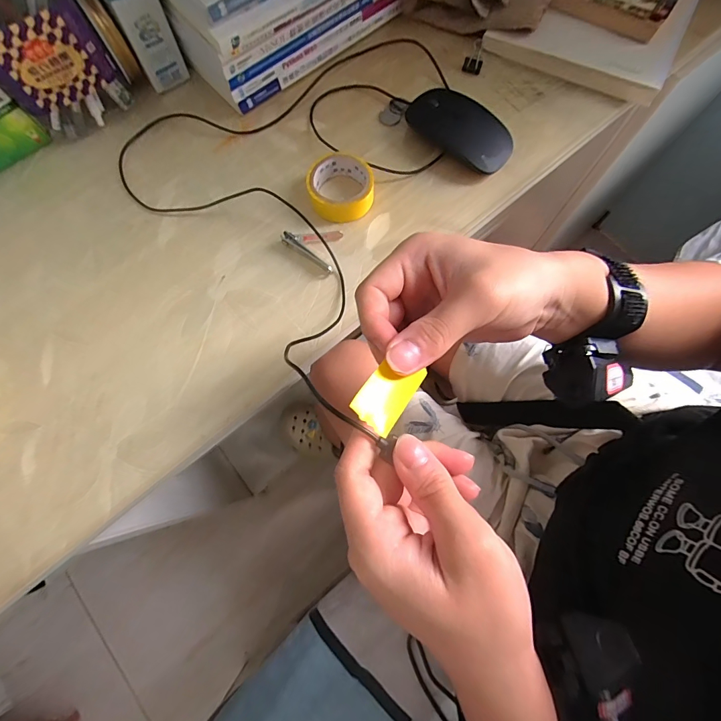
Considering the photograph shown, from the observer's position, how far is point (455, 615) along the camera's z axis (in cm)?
15.7

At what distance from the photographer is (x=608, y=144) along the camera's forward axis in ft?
1.818

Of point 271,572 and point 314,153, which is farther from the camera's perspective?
point 271,572

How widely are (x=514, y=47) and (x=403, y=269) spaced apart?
0.374 metres

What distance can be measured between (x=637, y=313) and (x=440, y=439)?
9.33 inches

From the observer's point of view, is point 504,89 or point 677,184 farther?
point 677,184

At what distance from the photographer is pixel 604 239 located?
130.1 centimetres

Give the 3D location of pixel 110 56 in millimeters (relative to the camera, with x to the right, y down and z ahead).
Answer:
(-236, -287, 354)

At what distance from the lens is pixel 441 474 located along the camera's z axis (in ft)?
0.612

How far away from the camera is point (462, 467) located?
0.207 metres

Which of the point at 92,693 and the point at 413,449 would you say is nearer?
the point at 413,449

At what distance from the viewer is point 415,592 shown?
0.527ft

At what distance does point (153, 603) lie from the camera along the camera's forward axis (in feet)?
2.913

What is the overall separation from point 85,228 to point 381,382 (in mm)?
358

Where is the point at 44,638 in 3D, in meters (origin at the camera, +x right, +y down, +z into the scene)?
(-0.734, 0.645, 0.869)

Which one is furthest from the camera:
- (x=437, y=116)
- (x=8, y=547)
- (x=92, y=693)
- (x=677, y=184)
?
(x=677, y=184)

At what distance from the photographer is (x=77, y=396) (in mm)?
320

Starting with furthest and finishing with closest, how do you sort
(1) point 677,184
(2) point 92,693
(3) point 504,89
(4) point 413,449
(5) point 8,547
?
(1) point 677,184
(2) point 92,693
(3) point 504,89
(5) point 8,547
(4) point 413,449

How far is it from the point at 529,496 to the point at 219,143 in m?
0.482

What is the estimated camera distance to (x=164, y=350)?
0.330 metres

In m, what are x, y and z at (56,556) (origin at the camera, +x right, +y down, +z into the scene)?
(-0.234, 0.151, 0.288)

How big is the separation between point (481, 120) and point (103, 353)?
0.411 m

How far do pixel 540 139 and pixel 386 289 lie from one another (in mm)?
312
